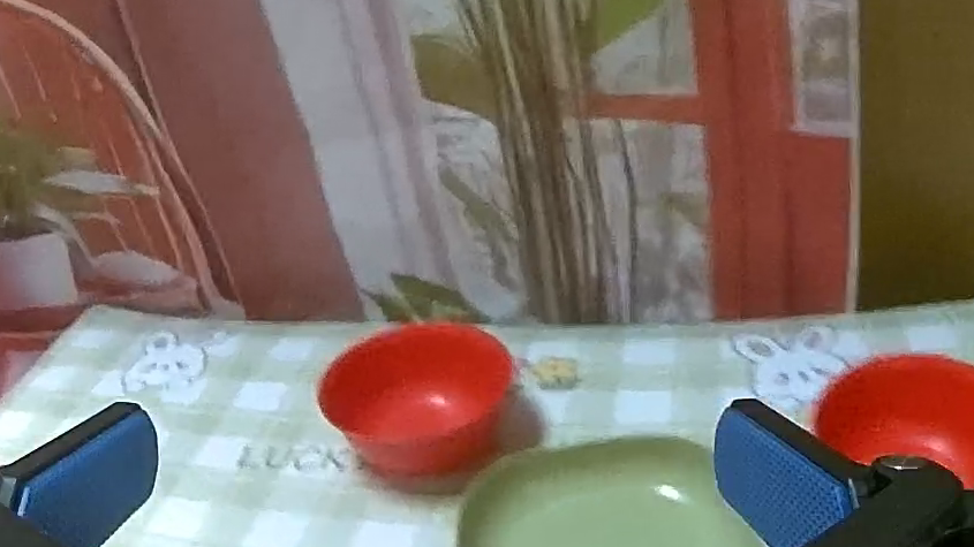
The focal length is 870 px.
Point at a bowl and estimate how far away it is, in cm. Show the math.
Location: (420, 396)
Endpoints: (318, 399), (505, 399)
Span in pixels = 505 - 318 = 187 px
True span ≈ 11.3 cm
Depth = focal length × true span / span in pixels = 870 × 11.3 / 187 = 52.6 cm
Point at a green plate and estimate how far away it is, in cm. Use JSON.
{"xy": [605, 541], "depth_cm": 42.4}
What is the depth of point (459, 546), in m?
0.41
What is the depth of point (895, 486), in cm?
8.1
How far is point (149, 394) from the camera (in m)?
0.62
